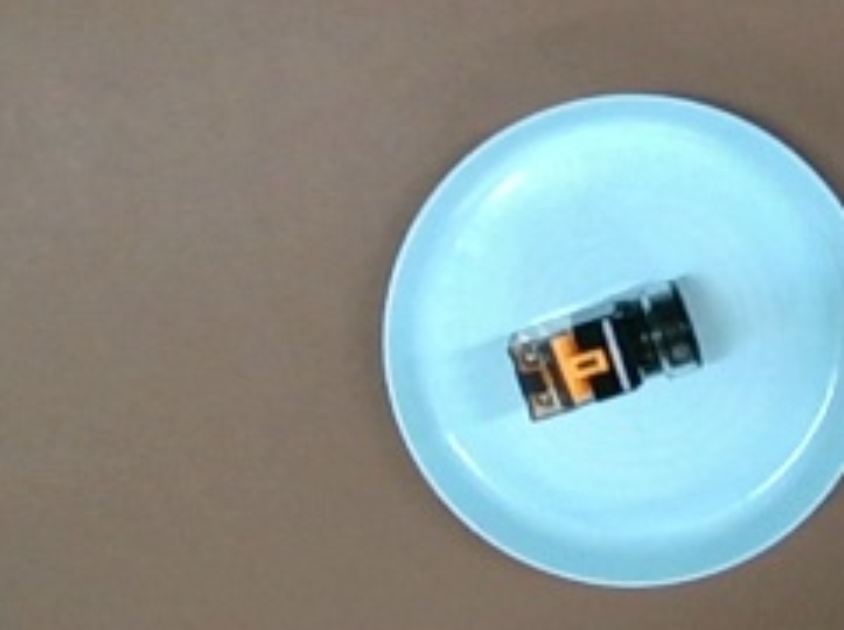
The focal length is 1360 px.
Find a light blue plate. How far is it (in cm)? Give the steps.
Location: (614, 194)
Edges: (633, 96), (633, 586)
Span in the image = 586 − 96 = 490 px
True span ≈ 18.3 cm
Depth = focal length × true span ÷ span in the image = 1360 × 18.3 ÷ 490 = 50.8 cm
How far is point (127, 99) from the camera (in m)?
0.512
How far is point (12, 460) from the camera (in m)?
0.526
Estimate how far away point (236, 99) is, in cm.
51.2
